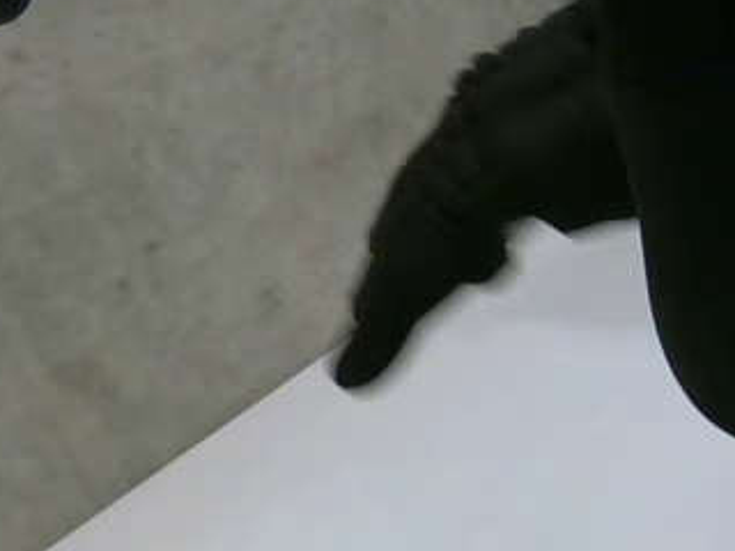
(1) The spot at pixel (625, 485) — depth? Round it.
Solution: About 18 inches
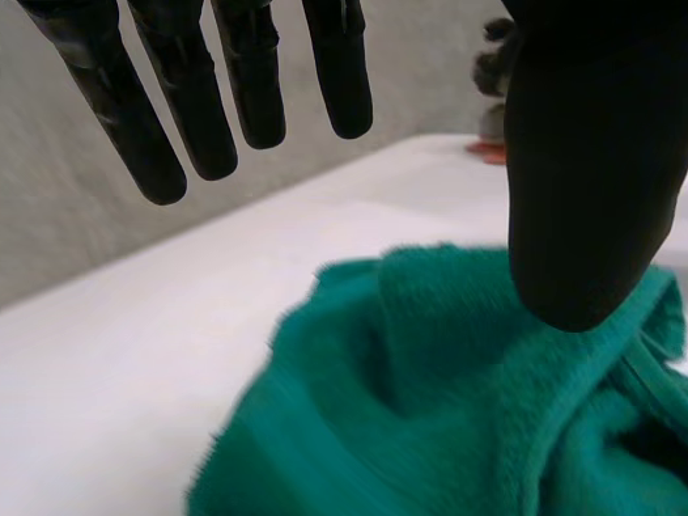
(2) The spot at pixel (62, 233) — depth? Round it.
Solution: About 25 inches
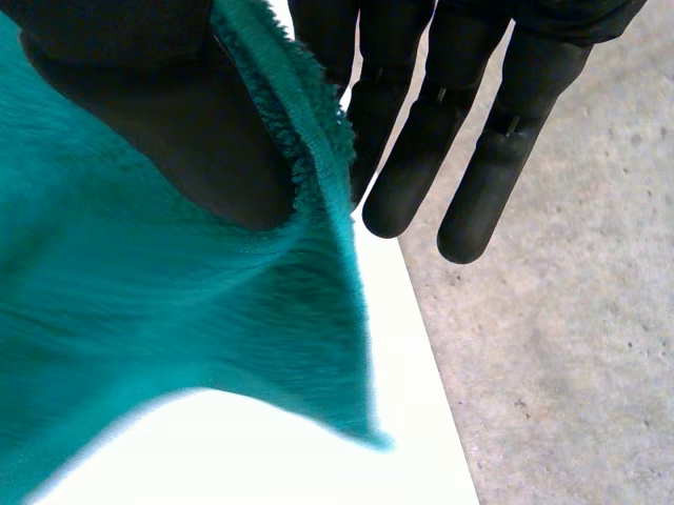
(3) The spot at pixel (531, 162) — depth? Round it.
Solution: About 23 inches
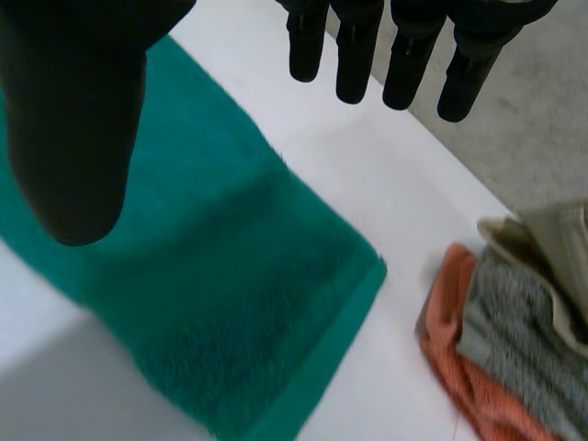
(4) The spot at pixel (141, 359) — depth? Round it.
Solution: About 7 inches
